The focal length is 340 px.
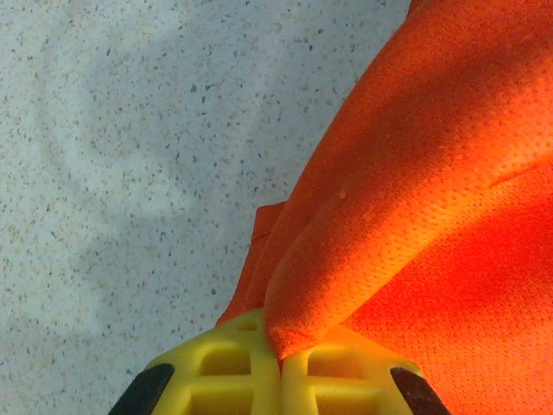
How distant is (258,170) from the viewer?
6.63 inches

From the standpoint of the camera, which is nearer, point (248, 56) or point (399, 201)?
point (399, 201)

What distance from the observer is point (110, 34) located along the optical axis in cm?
20.4

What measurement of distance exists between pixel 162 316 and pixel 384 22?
0.19m

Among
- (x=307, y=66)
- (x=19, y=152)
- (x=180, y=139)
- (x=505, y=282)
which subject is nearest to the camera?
(x=505, y=282)

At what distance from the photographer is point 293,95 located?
16.2 cm

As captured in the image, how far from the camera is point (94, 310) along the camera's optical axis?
8.25 inches

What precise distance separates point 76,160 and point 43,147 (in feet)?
0.11

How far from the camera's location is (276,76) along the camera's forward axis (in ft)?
0.54

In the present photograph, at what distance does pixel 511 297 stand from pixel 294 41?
0.458ft

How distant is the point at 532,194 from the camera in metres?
0.11

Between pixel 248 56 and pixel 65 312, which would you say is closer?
pixel 248 56

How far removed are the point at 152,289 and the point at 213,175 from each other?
76mm

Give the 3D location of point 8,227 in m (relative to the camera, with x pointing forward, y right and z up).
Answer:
(0.240, -0.194, -0.015)

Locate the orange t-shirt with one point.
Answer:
(415, 173)

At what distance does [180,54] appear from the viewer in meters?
0.18

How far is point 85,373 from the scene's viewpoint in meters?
0.21

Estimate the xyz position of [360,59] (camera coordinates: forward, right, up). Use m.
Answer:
(0.150, 0.038, 0.066)
